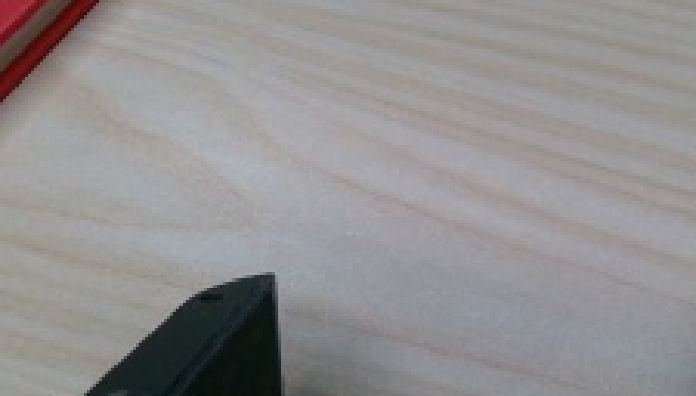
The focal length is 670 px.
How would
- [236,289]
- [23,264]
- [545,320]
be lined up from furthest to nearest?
1. [23,264]
2. [545,320]
3. [236,289]

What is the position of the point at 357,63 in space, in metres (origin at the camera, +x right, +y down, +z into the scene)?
(0.003, -0.028, 0.146)

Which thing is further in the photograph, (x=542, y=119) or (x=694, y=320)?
(x=542, y=119)

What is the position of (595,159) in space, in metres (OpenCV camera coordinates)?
(0.047, -0.008, 0.123)

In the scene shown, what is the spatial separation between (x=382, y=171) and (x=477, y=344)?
3.9cm

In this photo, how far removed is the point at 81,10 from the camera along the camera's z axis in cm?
16.3

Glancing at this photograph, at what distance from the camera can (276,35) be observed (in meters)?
0.153

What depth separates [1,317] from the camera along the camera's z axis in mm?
121

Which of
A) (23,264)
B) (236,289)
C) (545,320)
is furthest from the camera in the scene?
(23,264)

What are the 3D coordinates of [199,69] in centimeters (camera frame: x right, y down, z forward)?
(-3.0, -2.6, 15.0)

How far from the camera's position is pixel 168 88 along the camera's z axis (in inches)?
5.83

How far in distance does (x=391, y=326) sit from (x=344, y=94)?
0.053 meters

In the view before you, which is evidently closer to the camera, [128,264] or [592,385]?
[592,385]

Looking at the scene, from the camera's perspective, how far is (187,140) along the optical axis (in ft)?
0.457

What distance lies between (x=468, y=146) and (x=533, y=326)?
39 mm

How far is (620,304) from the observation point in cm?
10.5

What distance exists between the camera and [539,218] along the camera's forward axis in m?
0.118

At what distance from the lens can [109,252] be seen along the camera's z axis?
126mm

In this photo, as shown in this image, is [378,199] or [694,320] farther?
[378,199]

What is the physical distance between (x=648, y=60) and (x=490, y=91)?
0.035 meters

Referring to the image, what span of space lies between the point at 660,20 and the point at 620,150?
0.039 metres

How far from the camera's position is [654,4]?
0.478 feet

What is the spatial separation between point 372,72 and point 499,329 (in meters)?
0.063
